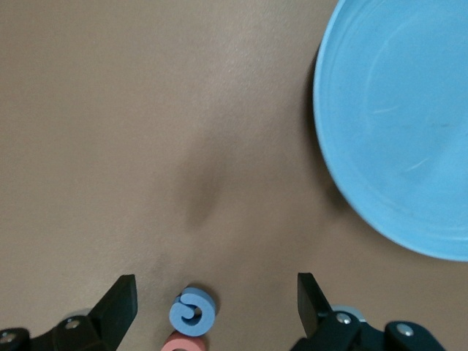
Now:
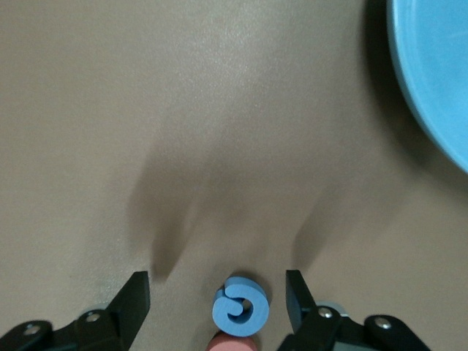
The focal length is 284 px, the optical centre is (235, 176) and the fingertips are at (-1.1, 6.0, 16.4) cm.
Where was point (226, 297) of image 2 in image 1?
[181, 303]
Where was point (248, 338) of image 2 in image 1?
[197, 338]
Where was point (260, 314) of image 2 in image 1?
[207, 319]
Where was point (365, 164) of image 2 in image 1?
[300, 204]
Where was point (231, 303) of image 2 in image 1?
[185, 308]
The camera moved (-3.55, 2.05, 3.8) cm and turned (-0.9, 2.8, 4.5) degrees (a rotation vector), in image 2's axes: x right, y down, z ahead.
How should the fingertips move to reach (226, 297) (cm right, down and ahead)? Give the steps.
Match in image 1: (181, 303)
Lens distortion: small
Corrected for the turn = (181, 303) rotated by (0.9, -2.8, -4.5) degrees = (177, 303)
Parallax in x = 177 - 226 = -49 px
Pixels from centre = 177 - 235 = -58 px
Depth = (focal length * move right - pixels from centre * move ahead) / parallax = (284 * (-3.55) - (-58) * 3.8) / (-49) = (-1008.2 - (-220.4)) / (-49) = -787.8 / (-49) = 16.1 cm
Right of the camera = (x - centre x) * depth / focal length = (226 - 235) * 16.1 / 284 = -0.5 cm
Down from the camera = (y - centre y) * depth / focal length = (297 - 176) * 16.1 / 284 = 6.9 cm
Offset = (right, down, depth) - fingertips = (-0.5, 6.9, 16.1) - (-1.1, 6.0, 16.4) = (0.6, 0.9, -0.3) cm
Between the fingers? yes
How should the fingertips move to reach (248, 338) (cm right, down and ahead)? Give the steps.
Match in image 1: (197, 338)
Lens distortion: small
Corrected for the turn = (197, 338) rotated by (0.9, -2.8, -4.5) degrees = (196, 336)
Parallax in x = 196 - 248 = -52 px
Pixels from centre = 196 - 235 = -39 px
Depth = (focal length * move right - pixels from centre * move ahead) / parallax = (284 * (-3.55) - (-39) * 3.8) / (-52) = (-1008.2 - (-148.2)) / (-52) = -860 / (-52) = 16.5 cm
Right of the camera = (x - centre x) * depth / focal length = (248 - 235) * 16.5 / 284 = 0.8 cm
Down from the camera = (y - centre y) * depth / focal length = (338 - 176) * 16.5 / 284 = 9.4 cm
Offset = (right, down, depth) - fingertips = (0.8, 9.4, 16.5) - (-1.1, 6.0, 16.4) = (1.9, 3.4, 0.1) cm
Between the fingers? no
